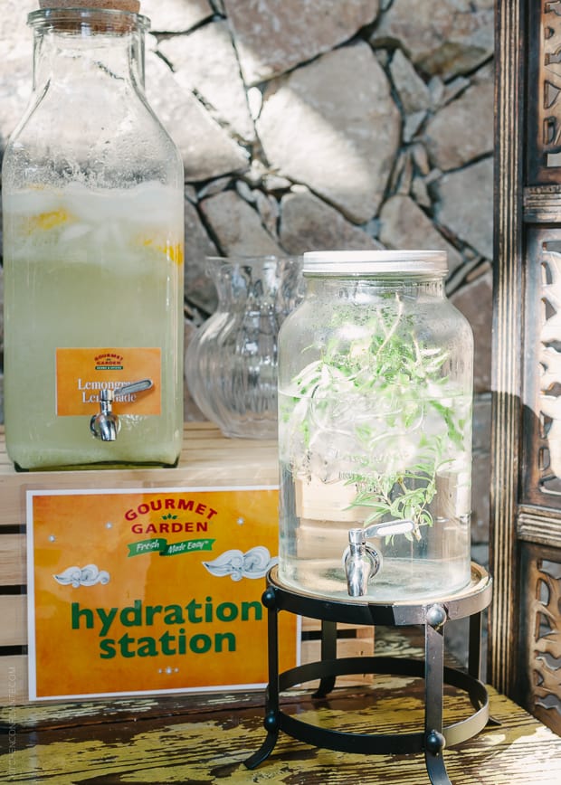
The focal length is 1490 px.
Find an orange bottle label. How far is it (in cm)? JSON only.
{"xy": [106, 376], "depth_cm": 151.8}
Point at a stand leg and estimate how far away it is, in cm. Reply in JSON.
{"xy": [271, 685], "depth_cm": 140.5}
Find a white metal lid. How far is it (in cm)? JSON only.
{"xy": [375, 262], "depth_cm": 132.9}
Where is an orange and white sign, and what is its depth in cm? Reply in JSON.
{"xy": [152, 591], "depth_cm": 153.4}
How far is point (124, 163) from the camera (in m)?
1.494
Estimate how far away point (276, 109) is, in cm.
186.7
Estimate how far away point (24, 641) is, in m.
1.519
